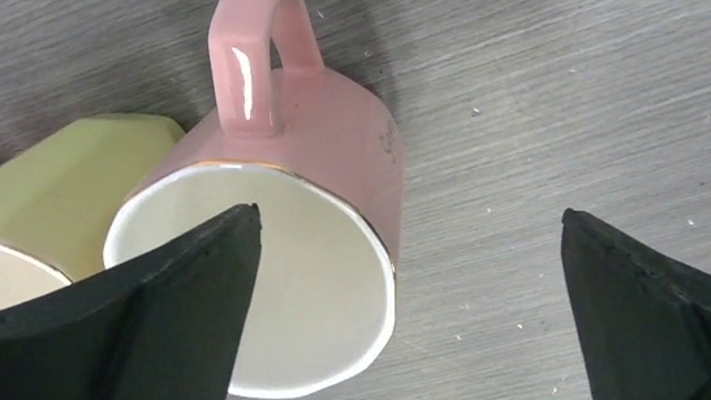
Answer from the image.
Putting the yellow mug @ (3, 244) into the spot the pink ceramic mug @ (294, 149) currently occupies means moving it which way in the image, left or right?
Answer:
right
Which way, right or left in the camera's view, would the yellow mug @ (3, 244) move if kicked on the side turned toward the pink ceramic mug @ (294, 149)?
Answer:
left
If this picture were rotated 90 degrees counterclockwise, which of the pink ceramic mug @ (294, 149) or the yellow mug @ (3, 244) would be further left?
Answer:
the pink ceramic mug
